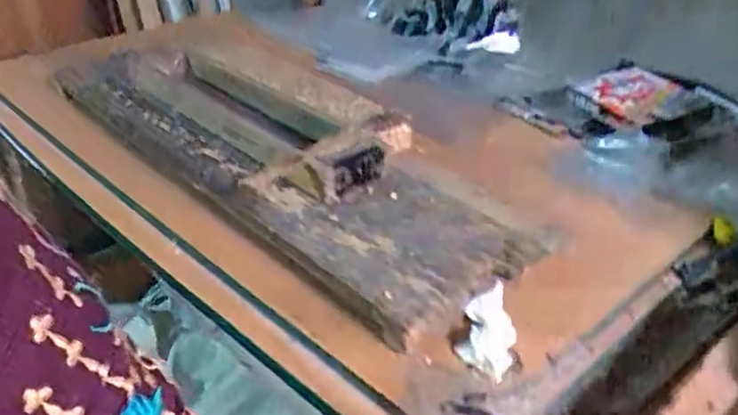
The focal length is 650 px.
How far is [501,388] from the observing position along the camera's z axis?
47.8cm

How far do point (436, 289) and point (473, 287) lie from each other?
0.037 metres

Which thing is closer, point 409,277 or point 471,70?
point 409,277

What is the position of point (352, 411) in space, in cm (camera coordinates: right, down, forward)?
(-1.2, 14.9, 47.8)

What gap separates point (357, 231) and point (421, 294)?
0.100 meters

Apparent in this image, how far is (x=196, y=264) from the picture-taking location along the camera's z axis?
2.061 ft

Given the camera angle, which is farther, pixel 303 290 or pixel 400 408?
pixel 303 290

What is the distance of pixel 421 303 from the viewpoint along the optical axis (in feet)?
1.721

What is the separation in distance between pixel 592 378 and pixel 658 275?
14.3 centimetres

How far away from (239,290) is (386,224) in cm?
14.9

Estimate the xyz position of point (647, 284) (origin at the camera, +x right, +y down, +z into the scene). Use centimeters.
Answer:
(26.8, 7.4, 62.9)

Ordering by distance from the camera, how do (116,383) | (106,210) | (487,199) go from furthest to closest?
(106,210) > (487,199) > (116,383)

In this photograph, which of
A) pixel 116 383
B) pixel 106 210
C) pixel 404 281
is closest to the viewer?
pixel 116 383

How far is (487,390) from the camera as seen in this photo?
1.567 ft

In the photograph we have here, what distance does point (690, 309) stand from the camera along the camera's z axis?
626 millimetres

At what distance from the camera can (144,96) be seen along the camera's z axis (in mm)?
835

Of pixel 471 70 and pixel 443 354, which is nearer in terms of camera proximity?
pixel 443 354

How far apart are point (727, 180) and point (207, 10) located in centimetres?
123.3

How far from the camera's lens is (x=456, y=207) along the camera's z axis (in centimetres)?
65.9

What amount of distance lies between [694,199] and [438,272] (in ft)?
1.140

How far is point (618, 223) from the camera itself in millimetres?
697

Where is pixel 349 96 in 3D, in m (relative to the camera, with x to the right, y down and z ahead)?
(-0.022, -0.126, 0.747)

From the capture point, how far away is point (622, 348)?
58.9 centimetres
